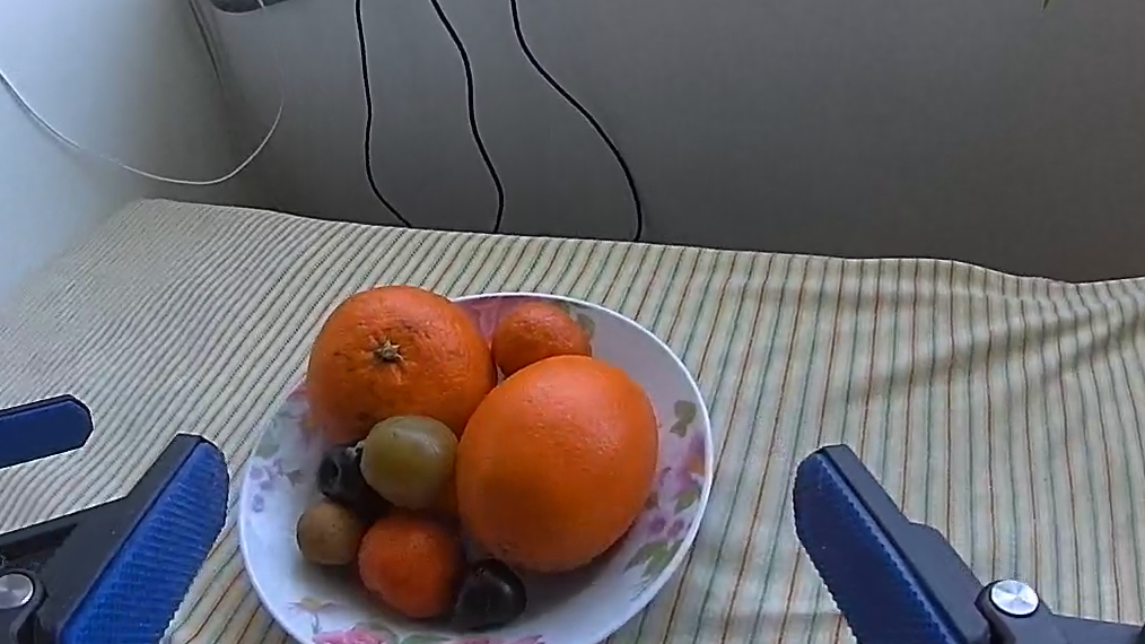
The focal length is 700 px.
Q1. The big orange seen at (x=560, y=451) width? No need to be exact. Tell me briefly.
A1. 2 in wide.

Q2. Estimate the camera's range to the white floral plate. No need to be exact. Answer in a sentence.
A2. I'd estimate 8 in.

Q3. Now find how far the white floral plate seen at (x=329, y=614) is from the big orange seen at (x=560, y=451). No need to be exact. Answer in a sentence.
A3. It's about 4 in.

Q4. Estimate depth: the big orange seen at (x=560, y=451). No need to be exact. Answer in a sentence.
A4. I'd say 8 in.

